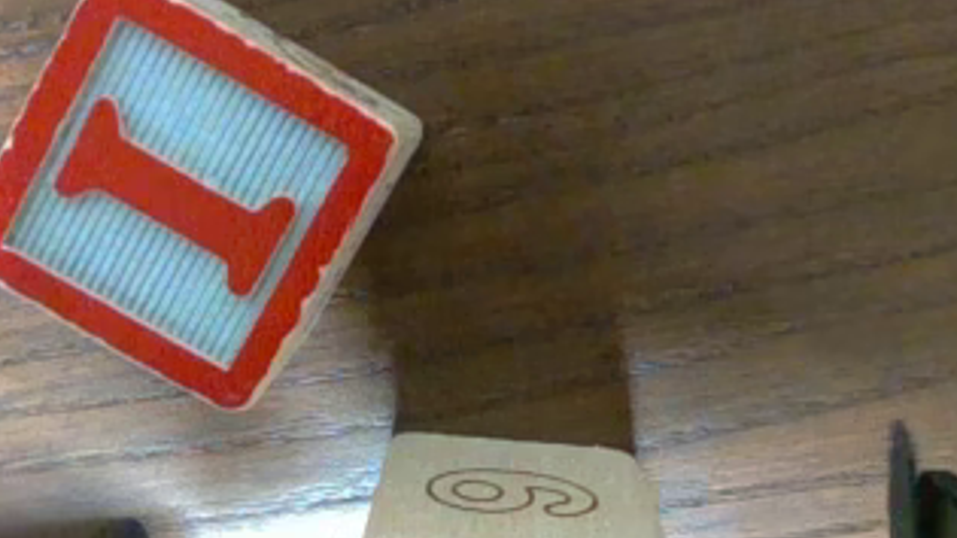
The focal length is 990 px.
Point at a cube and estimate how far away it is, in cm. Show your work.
Location: (198, 165)
Opposite edges: (31, 97), (339, 274)
Span in pixels = √((339 - 31)² + (274 - 97)²) = 355 px
Actual span ≈ 3.0 cm
Distance from the camera = focal length × actual span / span in pixels = 990 × 3.0 / 355 = 8.4 cm
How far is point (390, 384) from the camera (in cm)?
11.8
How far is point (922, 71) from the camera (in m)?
0.114
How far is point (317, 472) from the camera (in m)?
0.119
